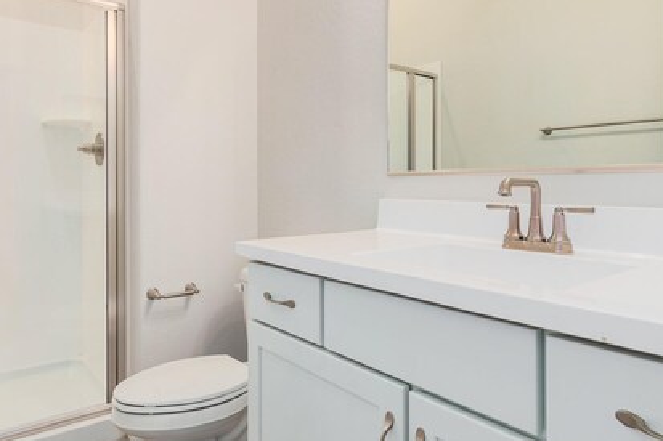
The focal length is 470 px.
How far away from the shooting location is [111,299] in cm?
189

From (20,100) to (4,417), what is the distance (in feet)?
4.42

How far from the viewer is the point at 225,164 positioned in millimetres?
1969

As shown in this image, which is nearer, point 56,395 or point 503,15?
point 503,15

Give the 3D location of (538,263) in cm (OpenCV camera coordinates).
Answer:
(42, 9, 102)

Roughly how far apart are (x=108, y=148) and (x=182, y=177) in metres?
0.34

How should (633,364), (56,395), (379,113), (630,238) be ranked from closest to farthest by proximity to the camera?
(633,364) < (630,238) < (379,113) < (56,395)

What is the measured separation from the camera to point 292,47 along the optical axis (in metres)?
1.82

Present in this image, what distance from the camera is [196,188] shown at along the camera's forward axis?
1.89 m

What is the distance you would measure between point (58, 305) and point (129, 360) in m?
0.58

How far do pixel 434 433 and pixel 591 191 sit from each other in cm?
66

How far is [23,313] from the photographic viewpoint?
7.02ft

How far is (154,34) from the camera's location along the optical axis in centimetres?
174

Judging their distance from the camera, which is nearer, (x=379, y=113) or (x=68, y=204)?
(x=379, y=113)

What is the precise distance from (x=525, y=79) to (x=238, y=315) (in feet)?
4.76

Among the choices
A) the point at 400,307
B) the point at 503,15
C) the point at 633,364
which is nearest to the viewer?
the point at 633,364

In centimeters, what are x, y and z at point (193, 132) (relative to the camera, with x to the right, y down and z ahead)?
(-57, -36, 187)

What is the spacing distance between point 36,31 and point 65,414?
5.32 ft

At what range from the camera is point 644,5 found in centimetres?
99

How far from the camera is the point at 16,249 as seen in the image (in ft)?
6.95

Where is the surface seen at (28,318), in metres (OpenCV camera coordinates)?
(-1.42, 0.46, 2.14)

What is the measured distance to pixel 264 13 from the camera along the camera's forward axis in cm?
197

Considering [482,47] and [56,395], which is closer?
[482,47]
